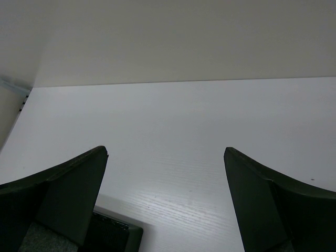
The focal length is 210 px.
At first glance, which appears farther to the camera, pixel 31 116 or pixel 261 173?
pixel 31 116

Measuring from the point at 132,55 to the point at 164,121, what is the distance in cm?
15.6

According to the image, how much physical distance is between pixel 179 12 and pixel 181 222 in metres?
0.349

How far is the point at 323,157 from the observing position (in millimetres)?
322

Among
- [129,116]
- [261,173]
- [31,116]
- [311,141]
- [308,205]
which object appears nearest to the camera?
[308,205]

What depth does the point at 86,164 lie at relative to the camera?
0.117 metres

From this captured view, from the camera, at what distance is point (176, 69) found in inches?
17.46

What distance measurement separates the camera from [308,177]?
12.58 inches

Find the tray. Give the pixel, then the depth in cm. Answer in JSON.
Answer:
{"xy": [113, 233], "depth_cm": 36.8}

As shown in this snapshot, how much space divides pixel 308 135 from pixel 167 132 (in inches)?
10.34

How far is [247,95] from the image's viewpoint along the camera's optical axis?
0.411 m

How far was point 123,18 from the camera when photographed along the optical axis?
1.094 feet

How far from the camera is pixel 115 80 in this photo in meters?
0.556

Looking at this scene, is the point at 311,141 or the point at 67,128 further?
the point at 67,128

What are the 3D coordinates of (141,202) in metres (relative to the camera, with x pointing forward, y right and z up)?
(0.415, -0.062, -0.157)

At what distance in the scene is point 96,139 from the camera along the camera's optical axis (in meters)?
0.529

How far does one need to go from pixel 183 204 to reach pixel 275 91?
275 millimetres

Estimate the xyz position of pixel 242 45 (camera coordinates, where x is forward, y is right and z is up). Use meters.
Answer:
(0.335, 0.114, 0.130)
